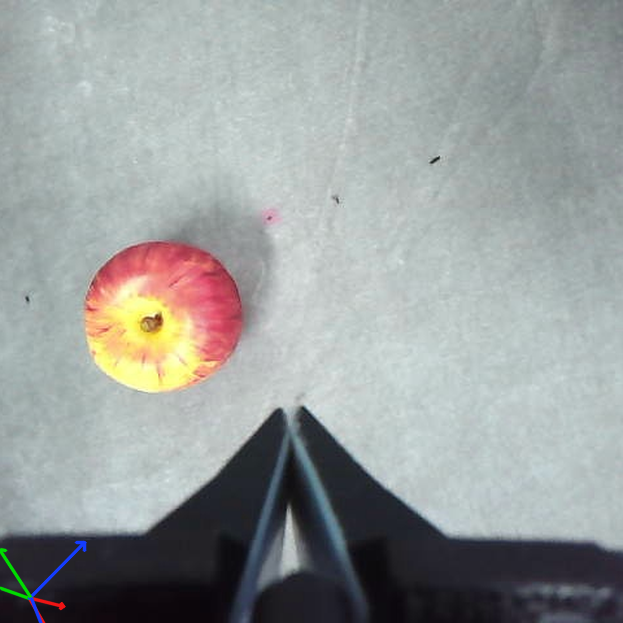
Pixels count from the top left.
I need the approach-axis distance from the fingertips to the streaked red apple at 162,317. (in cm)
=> Around 14 cm to go.
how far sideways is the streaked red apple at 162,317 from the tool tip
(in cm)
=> 6 cm left, approximately.
